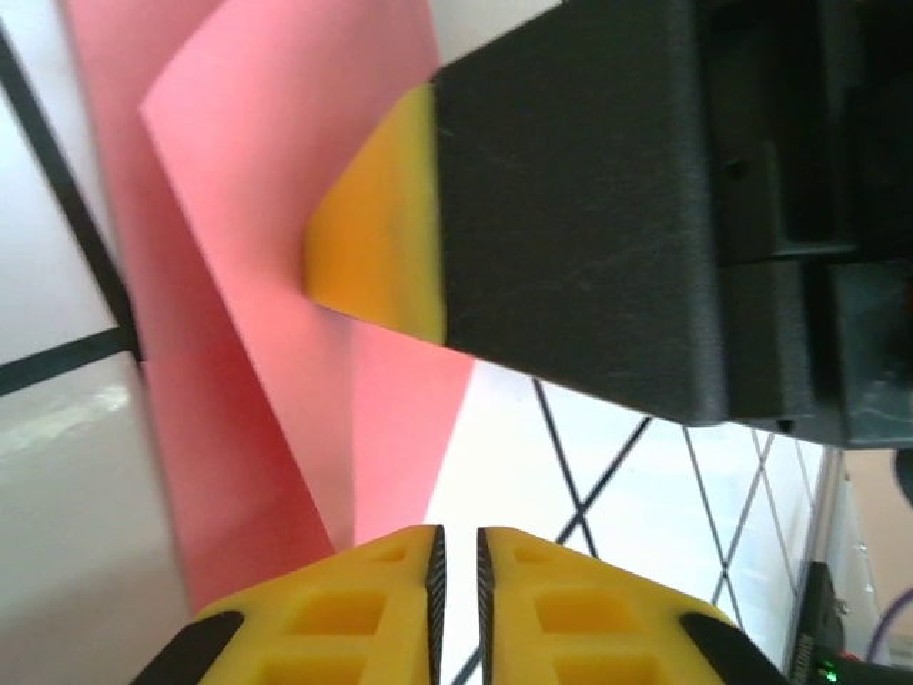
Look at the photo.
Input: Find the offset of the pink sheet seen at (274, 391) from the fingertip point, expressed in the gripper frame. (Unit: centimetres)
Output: left: 3.5; up: 1.8; forward: 2.2
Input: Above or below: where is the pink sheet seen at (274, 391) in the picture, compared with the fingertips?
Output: above
